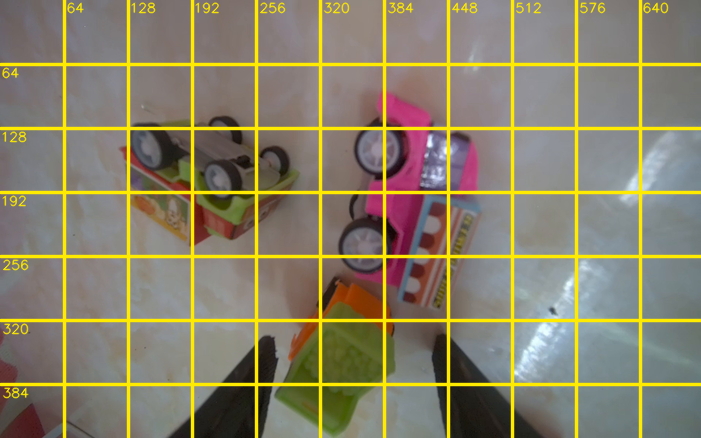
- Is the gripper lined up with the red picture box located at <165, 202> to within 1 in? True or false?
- false
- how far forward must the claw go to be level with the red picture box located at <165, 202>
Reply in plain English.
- Approximately 0.5 in.
